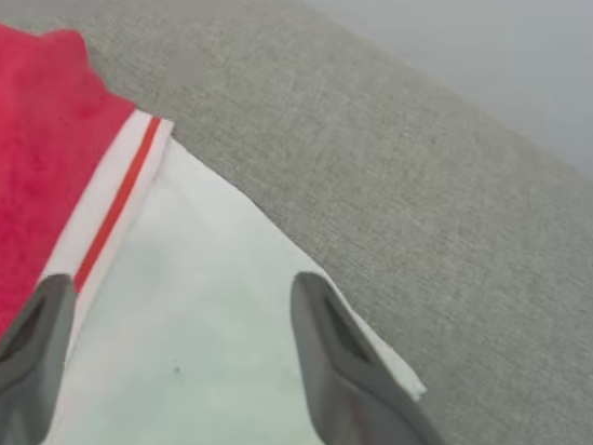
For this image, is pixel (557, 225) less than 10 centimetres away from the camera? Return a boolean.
False
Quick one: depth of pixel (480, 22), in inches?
15.2 inches
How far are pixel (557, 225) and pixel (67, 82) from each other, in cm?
20.2 centimetres
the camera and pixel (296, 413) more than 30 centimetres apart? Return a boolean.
False
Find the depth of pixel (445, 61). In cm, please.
42.1 centimetres
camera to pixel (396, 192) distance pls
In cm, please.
22.7 centimetres
